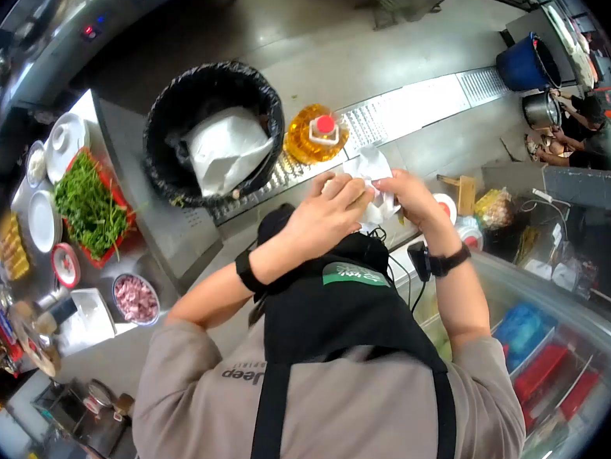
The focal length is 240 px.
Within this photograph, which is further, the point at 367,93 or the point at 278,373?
the point at 367,93

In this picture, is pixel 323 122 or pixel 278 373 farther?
pixel 323 122

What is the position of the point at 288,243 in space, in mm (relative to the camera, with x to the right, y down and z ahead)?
(-24, 19, 333)

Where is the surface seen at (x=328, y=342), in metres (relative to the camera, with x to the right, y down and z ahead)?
(0.025, 0.119, 0.235)

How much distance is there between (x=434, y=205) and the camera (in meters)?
0.314

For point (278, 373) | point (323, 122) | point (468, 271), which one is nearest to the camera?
point (278, 373)

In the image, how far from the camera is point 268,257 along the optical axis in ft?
1.099

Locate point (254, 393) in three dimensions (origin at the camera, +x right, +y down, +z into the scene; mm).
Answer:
(-44, 147, 176)

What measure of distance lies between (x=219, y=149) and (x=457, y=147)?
5.586ft

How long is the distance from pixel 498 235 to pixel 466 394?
1501 mm

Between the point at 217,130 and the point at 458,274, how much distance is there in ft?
3.048

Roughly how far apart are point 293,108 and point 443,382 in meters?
1.476

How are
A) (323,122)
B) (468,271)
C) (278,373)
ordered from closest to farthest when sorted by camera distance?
(278,373) < (468,271) < (323,122)

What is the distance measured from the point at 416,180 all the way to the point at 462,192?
51.08 inches

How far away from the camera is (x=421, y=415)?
150 millimetres

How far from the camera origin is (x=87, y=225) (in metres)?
0.441

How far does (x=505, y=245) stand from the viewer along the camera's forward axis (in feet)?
3.924

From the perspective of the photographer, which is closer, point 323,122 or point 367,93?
point 323,122

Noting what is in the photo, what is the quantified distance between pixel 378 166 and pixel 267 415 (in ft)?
1.149

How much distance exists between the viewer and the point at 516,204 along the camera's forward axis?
1.234 m

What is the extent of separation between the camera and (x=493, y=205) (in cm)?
129.3

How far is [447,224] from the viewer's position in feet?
1.040

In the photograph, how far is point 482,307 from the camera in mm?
306
